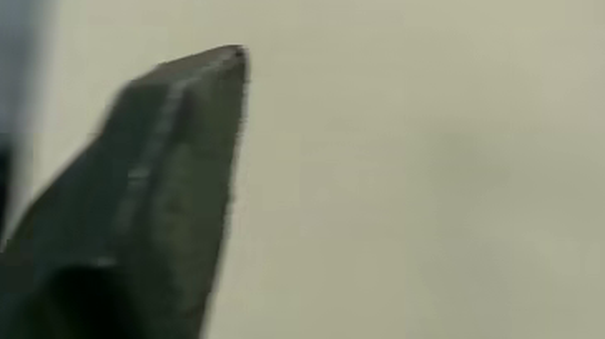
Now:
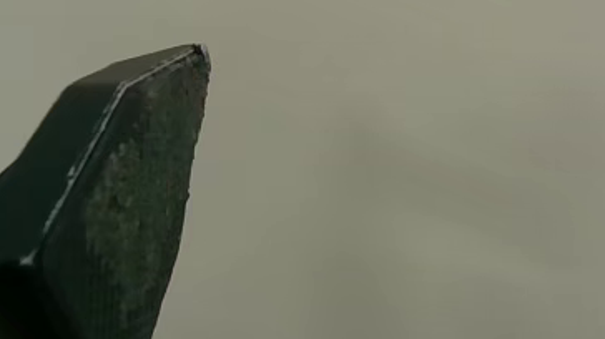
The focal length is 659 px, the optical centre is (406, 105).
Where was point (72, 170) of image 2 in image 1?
on the gripper
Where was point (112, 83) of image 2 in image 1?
on the gripper
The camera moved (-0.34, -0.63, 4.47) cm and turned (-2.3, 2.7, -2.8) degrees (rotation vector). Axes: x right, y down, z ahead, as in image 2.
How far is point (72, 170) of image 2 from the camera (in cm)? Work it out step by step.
Same point in image 1: it moves with the camera, so can't triangulate
Depth by eye ≈ 6.0 cm
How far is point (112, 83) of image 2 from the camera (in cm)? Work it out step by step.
Same point in image 1: it moves with the camera, so can't triangulate
Depth by eye ≈ 7.0 cm
